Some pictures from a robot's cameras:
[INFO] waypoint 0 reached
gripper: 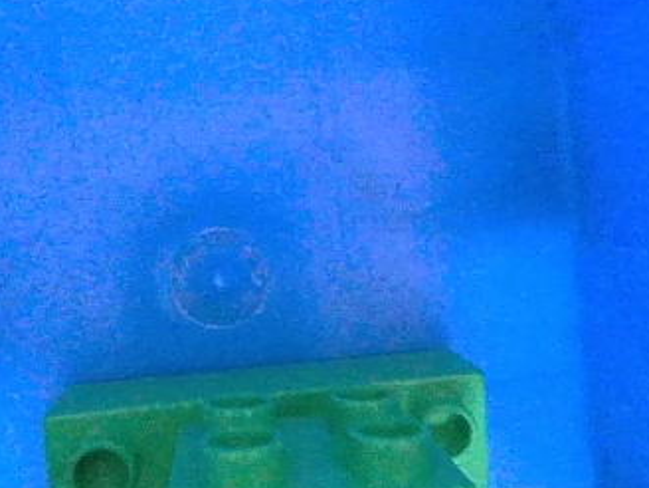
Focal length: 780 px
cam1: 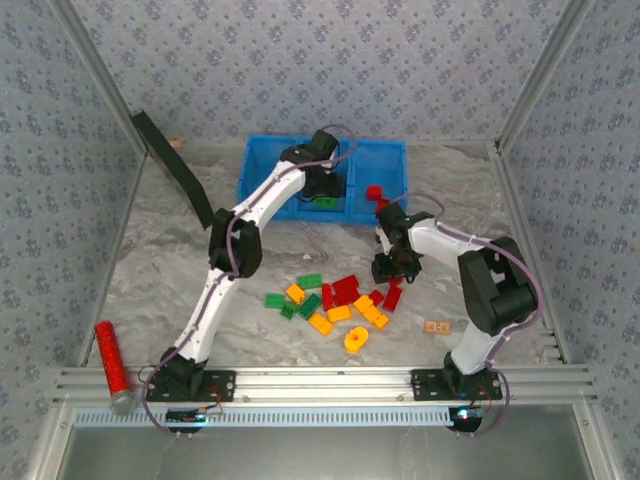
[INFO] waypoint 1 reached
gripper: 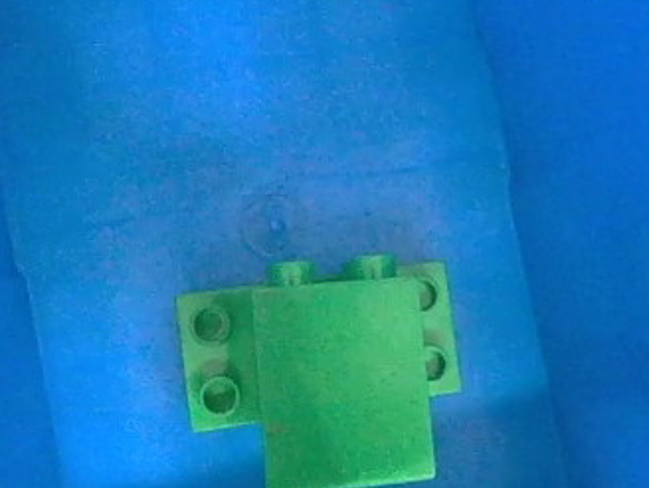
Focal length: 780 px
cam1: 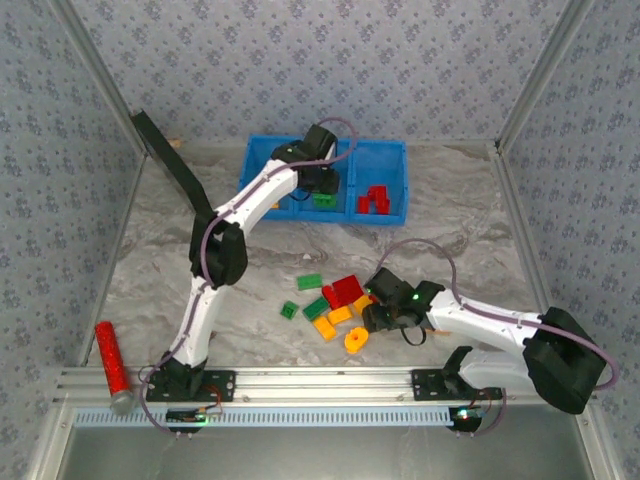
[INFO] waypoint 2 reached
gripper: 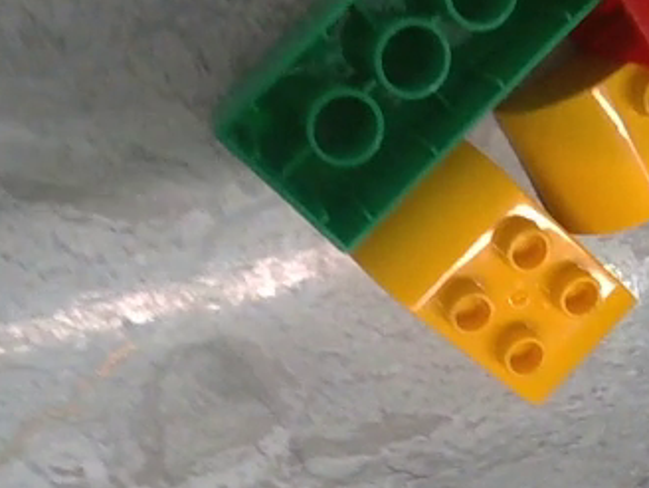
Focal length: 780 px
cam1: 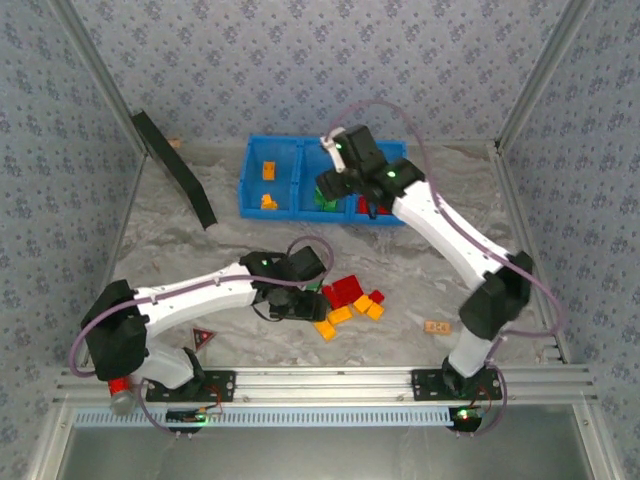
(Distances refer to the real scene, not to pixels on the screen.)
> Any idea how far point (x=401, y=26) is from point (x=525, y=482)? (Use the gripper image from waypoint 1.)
125 mm.
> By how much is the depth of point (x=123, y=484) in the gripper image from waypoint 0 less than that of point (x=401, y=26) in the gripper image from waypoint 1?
98 mm.
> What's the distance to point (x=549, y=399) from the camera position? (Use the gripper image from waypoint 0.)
135 mm.
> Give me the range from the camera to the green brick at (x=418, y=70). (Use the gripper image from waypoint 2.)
133 mm.
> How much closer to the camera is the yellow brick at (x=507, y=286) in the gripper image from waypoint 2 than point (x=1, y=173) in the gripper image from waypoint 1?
47 mm.
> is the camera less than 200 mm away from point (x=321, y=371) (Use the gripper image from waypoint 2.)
Yes.
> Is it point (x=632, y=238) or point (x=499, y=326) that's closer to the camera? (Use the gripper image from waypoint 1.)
Point (x=632, y=238).
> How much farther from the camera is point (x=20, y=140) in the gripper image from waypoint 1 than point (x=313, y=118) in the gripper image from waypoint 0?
70 mm.
